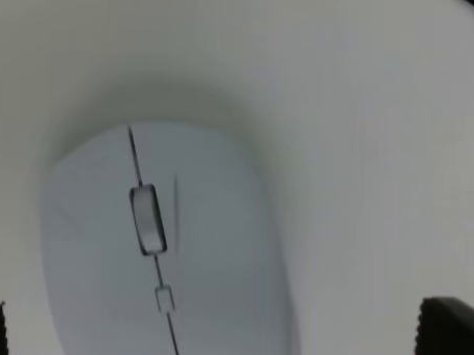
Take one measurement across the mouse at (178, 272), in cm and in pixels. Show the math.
True size ~ 6.2 cm
Edges: (48, 297), (281, 254)
Apparent size = sqrt((281 - 48)**2 + (297 - 254)**2) = 237 px
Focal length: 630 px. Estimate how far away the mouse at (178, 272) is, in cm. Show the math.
Depth = focal length * true size / apparent size = 630 * 6.2 / 237 = 16.5 cm
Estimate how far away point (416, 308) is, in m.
0.174
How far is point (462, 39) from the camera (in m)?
0.154
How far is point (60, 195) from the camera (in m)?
0.160
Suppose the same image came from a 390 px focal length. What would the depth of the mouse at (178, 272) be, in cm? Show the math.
Depth = focal length * true size / apparent size = 390 * 6.2 / 237 = 10.2 cm
